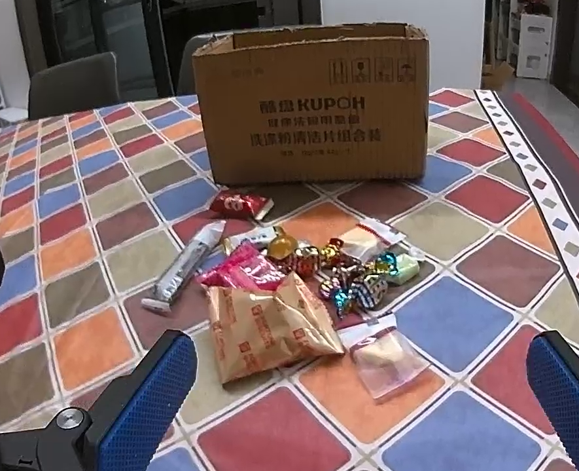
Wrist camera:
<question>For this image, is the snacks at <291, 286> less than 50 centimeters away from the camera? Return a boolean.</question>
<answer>True</answer>
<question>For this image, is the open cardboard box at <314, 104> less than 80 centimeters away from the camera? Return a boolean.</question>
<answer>True</answer>
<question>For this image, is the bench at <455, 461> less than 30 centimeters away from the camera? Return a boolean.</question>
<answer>True</answer>
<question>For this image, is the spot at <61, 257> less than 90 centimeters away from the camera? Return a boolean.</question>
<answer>True</answer>
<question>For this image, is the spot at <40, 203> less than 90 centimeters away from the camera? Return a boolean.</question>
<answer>True</answer>
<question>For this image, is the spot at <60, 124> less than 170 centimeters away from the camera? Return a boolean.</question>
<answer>True</answer>
